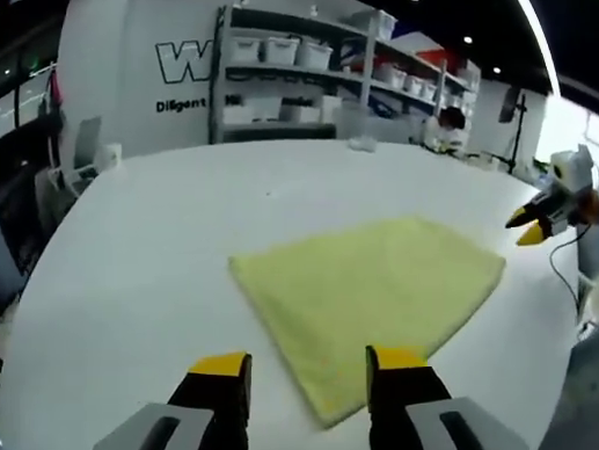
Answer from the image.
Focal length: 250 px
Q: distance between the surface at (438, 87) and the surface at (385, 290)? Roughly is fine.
~3.8 m
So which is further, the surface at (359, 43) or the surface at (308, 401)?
the surface at (359, 43)
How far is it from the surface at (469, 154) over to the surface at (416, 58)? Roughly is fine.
~1.9 m
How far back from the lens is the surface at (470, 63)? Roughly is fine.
~3.2 m
